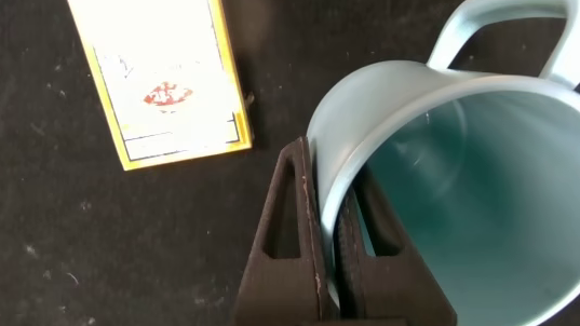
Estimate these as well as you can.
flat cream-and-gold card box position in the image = <160, 66>
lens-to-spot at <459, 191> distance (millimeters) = 146
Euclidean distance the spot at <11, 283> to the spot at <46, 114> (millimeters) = 101
